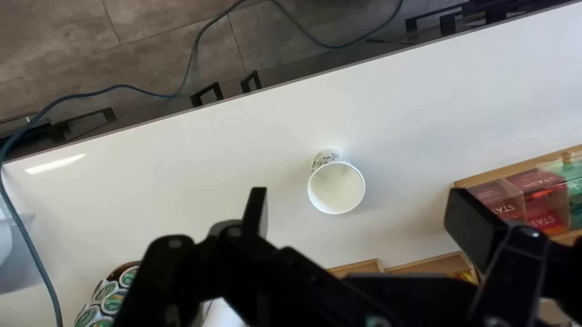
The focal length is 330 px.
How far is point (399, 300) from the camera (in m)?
0.087
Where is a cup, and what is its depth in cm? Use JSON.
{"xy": [336, 183], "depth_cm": 53.9}
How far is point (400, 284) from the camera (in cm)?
9.3
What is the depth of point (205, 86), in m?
1.553
